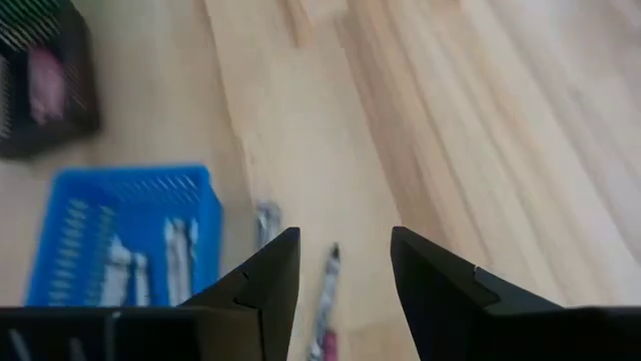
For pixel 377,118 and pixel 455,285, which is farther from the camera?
pixel 377,118
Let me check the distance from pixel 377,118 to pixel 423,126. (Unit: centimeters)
Somewhere around 3.8 cm.
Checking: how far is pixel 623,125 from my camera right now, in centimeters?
About 25.1 cm.
